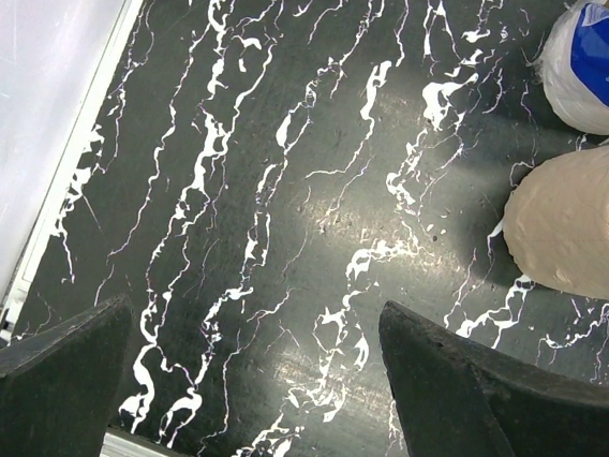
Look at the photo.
Vertical direction in the photo, the plastic-wrapped roll at [555, 224] to the white roll at [574, 102]: up.
To line up with the gripper, the white roll at [574, 102] must be moved to the left in this image.
The gripper backs away from the plastic-wrapped roll at [555, 224] by moving to the left.
